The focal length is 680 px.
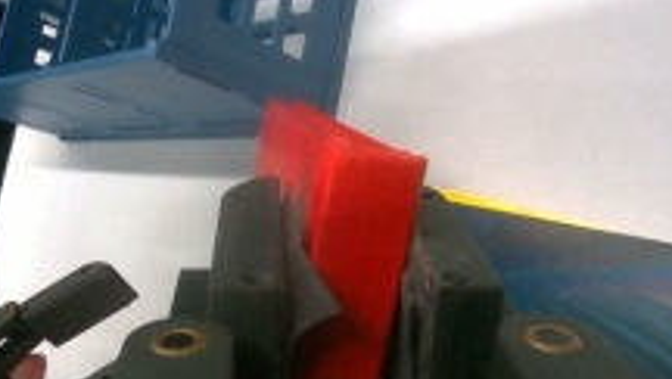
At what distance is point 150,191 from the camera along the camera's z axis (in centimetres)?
37.4

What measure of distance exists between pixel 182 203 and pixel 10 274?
197 mm

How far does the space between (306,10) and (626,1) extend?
0.138 metres

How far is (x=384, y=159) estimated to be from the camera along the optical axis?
85 millimetres

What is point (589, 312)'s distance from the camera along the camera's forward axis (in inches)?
6.92

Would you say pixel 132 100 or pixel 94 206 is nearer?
pixel 132 100

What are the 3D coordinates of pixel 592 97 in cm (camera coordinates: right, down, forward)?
(8.1, -2.9, 22.5)

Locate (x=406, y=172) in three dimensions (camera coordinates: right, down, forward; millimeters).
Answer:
(8, -2, 85)

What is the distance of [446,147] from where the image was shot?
10.08 inches

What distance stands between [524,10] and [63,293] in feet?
0.658

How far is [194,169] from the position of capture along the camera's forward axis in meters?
0.353

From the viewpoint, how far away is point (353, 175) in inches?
3.34

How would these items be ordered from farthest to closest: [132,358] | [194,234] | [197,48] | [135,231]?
[135,231] > [194,234] > [197,48] > [132,358]

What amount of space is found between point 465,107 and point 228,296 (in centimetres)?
19.5

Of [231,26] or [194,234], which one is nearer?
[231,26]

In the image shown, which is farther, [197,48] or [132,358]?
[197,48]

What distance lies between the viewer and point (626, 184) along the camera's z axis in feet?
0.698

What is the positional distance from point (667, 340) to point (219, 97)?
0.575 ft

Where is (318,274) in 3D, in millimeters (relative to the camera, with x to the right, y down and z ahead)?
(-2, 11, 87)

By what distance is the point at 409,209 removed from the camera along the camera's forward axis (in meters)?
0.087

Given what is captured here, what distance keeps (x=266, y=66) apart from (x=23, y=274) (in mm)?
288

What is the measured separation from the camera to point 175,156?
0.366 meters

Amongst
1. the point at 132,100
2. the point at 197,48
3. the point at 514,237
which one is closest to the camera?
the point at 514,237
